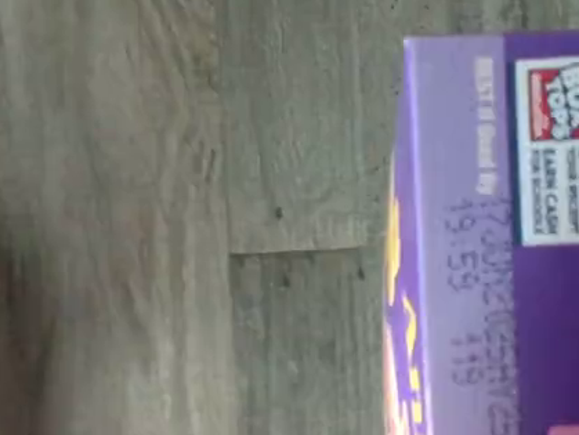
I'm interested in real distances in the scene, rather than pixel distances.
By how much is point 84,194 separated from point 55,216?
0.073 ft

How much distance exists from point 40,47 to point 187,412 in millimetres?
240

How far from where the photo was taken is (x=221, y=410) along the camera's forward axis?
0.504 m

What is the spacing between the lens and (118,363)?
51.3cm

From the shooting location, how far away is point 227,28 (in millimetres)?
521

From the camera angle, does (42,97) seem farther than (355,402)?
Yes

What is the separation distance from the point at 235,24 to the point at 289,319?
0.601 ft

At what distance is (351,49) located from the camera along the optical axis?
1.680 ft

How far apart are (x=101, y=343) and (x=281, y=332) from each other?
0.110m

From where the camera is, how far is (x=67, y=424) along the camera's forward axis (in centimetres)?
51.3

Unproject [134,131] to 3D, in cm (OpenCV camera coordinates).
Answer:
(-9.4, -5.2, 52.3)

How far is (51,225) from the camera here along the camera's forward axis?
52.3 centimetres

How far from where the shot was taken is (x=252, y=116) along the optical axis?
51.5 centimetres

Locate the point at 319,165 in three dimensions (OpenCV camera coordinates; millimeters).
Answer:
(19, -32, 509)

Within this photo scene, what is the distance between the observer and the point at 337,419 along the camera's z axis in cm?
49.6

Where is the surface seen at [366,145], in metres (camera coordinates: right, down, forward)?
(0.047, -0.044, 0.507)

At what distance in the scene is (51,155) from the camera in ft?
1.728

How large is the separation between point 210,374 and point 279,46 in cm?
20.4

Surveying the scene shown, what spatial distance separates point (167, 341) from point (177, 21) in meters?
0.196
